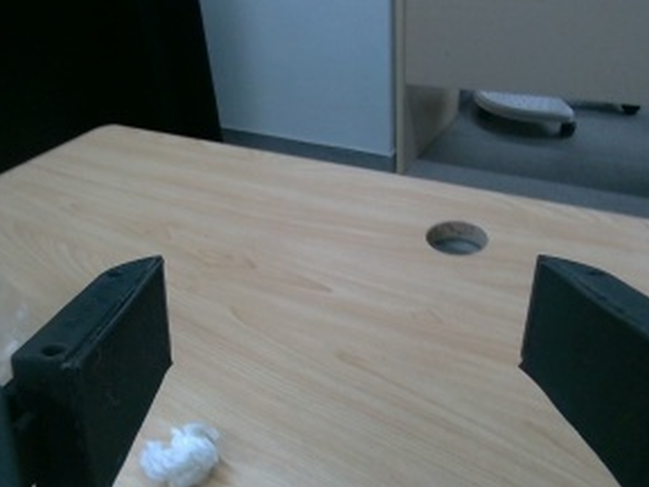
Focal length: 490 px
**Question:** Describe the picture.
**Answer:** An open black gripper is above a light wooden table with a round hole in it and a crumpled white wad on it.

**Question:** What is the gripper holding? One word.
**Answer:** Nothing

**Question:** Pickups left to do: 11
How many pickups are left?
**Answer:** There are 11 pickups left to do.

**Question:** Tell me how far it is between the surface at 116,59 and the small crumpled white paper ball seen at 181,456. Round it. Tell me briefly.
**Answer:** Best guess: 170 cm.

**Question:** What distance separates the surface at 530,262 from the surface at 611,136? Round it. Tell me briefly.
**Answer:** Approximately 174 cm.

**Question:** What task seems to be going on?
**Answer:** The gripper seems to be getting ready to pick something up from the table.

